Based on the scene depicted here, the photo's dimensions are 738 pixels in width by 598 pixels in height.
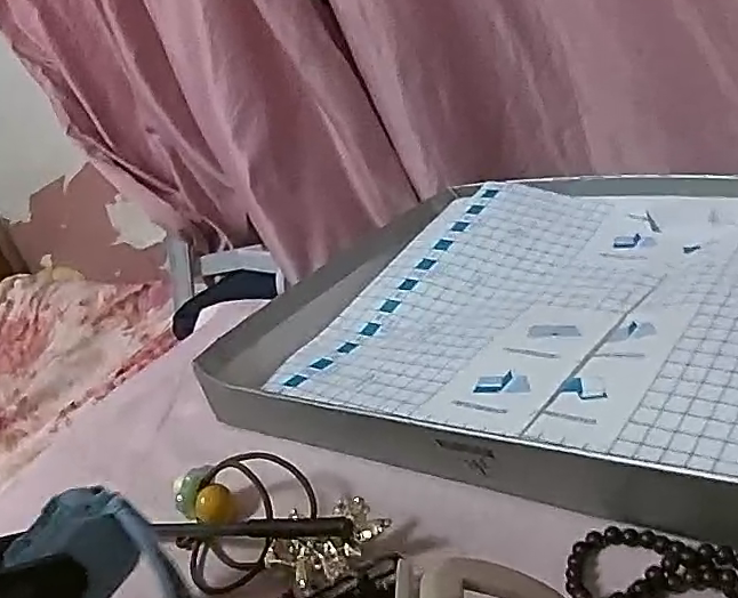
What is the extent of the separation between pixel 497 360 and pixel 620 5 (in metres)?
0.597

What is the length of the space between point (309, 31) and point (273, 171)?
0.190m

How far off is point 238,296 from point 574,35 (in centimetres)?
63.9

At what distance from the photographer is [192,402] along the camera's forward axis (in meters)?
0.406

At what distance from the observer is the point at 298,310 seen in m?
0.415

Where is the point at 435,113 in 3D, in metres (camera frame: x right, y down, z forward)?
(0.082, -0.240, 0.876)

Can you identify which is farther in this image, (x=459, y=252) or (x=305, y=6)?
(x=305, y=6)

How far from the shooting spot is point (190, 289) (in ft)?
4.174

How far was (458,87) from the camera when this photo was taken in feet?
2.867

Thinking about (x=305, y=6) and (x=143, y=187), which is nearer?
(x=305, y=6)

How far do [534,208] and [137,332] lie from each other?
1163mm

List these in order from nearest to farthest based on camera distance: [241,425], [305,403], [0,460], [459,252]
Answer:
[305,403] → [241,425] → [459,252] → [0,460]

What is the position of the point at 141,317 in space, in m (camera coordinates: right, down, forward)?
(-0.509, 0.029, 1.522)

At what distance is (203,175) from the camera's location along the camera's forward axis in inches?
50.29

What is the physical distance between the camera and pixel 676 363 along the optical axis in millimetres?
271

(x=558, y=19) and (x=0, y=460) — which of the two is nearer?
(x=558, y=19)

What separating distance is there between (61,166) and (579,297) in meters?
1.934

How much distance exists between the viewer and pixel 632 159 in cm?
82.7

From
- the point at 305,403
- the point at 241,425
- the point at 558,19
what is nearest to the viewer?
the point at 305,403

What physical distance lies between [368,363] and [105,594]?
19.4cm

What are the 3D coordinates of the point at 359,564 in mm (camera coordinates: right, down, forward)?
(-4, 88, 221)

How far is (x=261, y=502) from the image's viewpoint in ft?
0.959

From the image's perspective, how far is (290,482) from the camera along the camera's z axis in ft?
0.982
